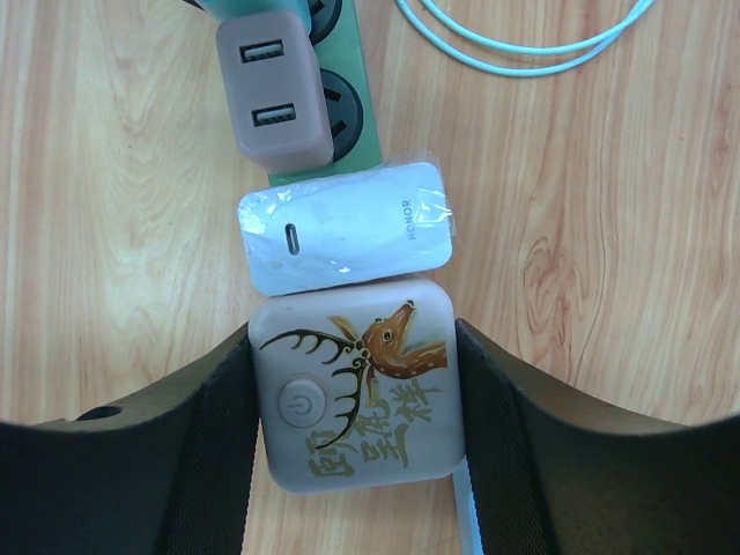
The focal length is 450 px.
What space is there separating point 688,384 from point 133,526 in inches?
10.06

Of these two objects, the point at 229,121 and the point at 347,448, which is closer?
the point at 347,448

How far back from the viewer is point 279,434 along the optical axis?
12.0 cm

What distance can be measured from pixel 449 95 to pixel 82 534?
20.2 centimetres

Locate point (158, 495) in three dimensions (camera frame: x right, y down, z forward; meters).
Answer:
(-0.032, 0.034, 0.068)

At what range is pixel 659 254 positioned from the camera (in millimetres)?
218

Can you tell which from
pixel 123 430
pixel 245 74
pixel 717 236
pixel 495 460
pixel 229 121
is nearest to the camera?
pixel 123 430

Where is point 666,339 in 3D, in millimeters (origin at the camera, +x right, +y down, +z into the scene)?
(151, 32, 222)

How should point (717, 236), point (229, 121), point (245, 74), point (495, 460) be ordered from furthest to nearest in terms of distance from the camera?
point (717, 236)
point (229, 121)
point (245, 74)
point (495, 460)

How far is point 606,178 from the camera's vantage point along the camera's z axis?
0.213 m

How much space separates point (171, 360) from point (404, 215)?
14.2 cm

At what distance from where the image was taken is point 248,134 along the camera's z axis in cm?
12.4

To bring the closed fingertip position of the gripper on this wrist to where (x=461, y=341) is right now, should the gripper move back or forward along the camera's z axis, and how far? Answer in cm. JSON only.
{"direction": "back", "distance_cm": 2.0}

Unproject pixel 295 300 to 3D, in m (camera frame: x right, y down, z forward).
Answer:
(-0.019, 0.007, 0.120)

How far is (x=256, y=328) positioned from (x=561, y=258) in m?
0.157

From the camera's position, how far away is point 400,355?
119 millimetres

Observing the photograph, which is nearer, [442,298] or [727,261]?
[442,298]

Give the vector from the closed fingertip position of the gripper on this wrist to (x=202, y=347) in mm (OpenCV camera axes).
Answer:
(-74, 13, 57)

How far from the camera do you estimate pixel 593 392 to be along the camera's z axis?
222 millimetres

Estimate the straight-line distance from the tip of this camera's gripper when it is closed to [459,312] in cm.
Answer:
7.9

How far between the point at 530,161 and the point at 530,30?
0.196ft

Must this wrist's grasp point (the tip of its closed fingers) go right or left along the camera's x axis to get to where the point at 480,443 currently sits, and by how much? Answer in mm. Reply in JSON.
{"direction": "right", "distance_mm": 31}

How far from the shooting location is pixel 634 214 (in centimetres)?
21.5

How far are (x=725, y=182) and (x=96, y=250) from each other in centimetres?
30.0

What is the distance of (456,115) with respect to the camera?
205mm

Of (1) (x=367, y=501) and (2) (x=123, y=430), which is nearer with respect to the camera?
(2) (x=123, y=430)

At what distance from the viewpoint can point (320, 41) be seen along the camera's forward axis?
16.6 cm
